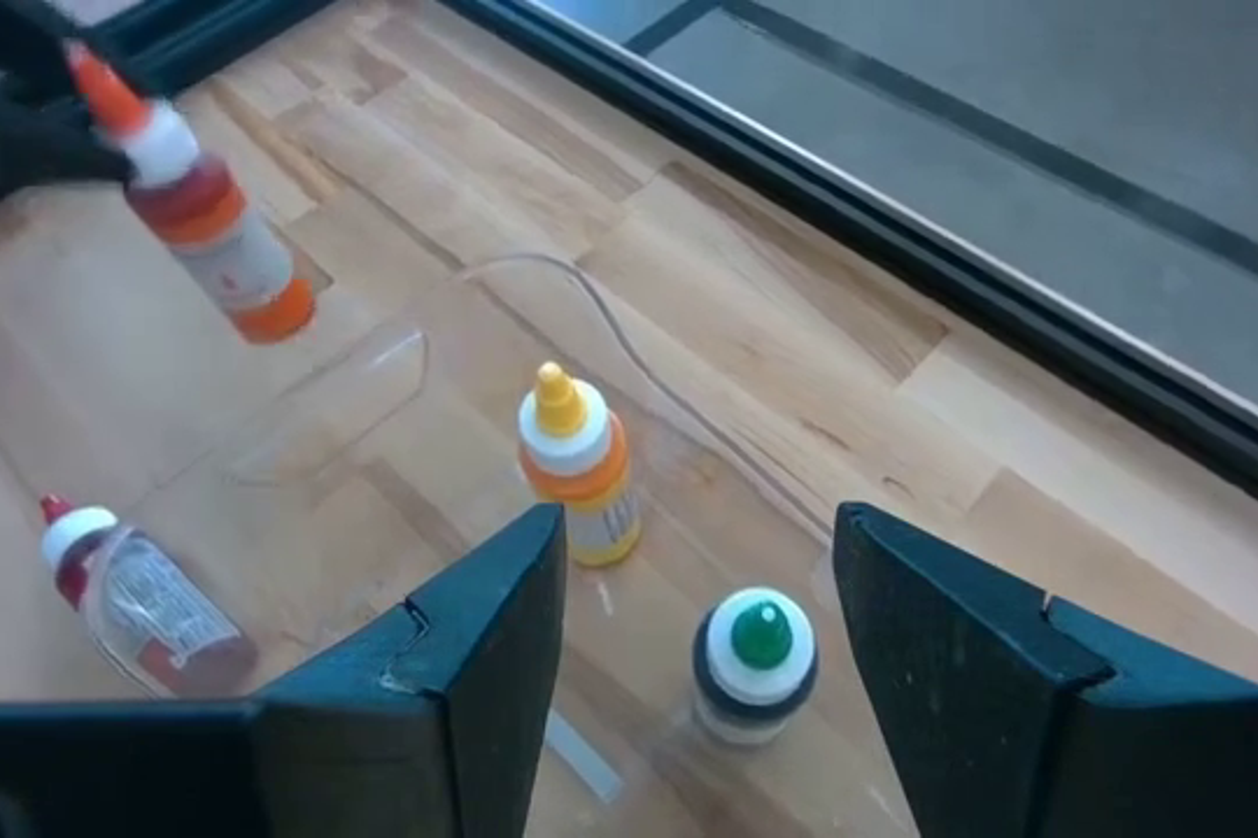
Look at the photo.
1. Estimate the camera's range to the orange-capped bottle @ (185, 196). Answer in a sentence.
In this image, the depth of the orange-capped bottle @ (185, 196) is roughly 25.3 centimetres.
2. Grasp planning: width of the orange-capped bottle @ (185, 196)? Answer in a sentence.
To fit around the orange-capped bottle @ (185, 196), the fingers should spread 3.2 centimetres.
